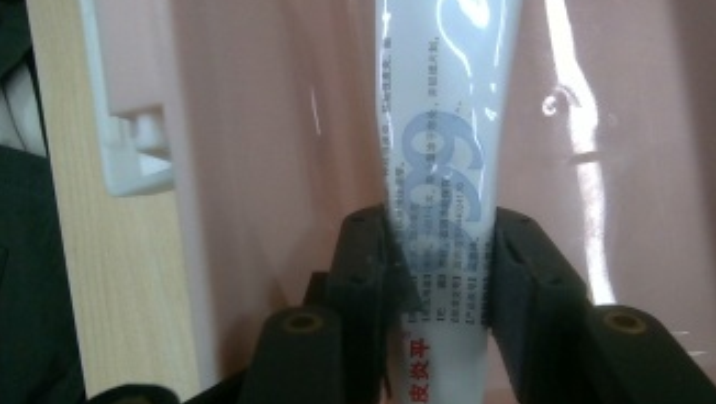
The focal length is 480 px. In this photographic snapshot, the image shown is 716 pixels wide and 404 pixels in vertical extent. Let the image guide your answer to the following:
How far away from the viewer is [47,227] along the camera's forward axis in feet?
0.98

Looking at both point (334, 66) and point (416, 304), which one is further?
point (334, 66)

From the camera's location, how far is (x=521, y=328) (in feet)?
0.23

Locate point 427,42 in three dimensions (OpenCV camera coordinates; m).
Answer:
(0.011, -0.024, 0.073)

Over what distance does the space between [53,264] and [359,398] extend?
29.2 centimetres

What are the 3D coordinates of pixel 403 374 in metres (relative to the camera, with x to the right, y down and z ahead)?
(0.008, 0.031, 0.084)

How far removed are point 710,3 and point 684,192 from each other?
0.07 metres

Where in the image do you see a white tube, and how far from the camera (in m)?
[435, 170], 0.076 m

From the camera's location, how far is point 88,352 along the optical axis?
21.3 cm

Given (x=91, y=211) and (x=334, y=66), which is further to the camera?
(x=91, y=211)

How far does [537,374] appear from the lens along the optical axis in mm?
69

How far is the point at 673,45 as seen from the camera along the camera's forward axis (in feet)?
0.53

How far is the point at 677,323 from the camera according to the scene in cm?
16.7

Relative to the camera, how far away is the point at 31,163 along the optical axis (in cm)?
30.1

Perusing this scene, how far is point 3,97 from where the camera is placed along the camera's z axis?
0.32 m

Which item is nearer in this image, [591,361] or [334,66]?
[591,361]
